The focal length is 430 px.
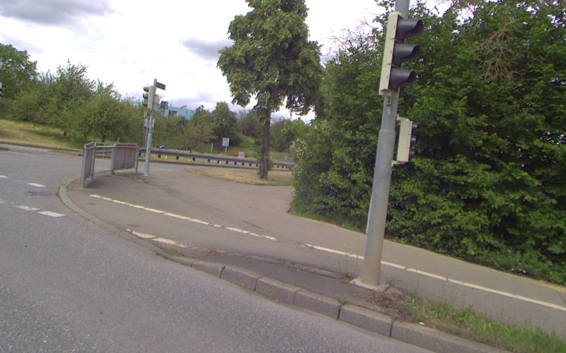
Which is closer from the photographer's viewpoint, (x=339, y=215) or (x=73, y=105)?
(x=339, y=215)

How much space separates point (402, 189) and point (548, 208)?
2699mm

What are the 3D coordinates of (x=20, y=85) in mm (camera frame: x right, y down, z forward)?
(-32983, -10982, 51969)

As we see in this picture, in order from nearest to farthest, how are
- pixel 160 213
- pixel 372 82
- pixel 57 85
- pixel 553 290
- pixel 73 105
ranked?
pixel 553 290, pixel 160 213, pixel 372 82, pixel 73 105, pixel 57 85

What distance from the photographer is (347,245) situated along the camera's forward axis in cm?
849

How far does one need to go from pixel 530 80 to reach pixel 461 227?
3.25 metres

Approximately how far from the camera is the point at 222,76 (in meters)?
24.5

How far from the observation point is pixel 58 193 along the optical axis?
32.4ft

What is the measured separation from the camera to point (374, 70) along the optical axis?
10379 mm

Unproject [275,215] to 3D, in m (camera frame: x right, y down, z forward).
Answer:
(-0.20, 0.95, 11.19)

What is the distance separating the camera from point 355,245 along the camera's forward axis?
853 cm

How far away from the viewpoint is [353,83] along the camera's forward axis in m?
11.5

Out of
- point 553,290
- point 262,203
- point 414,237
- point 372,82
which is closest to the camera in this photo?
point 553,290

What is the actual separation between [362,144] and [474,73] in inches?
132

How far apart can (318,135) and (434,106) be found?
2.98 meters

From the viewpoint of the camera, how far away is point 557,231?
863 centimetres

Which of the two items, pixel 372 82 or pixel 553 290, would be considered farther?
pixel 372 82

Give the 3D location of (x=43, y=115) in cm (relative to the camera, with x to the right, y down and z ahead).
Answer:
(-2417, -594, 4208)

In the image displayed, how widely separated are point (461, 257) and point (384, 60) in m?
5.61

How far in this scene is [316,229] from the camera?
9747 mm

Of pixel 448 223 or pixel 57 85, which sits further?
pixel 57 85

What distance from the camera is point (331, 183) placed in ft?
36.1

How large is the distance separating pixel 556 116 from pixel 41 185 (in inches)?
472
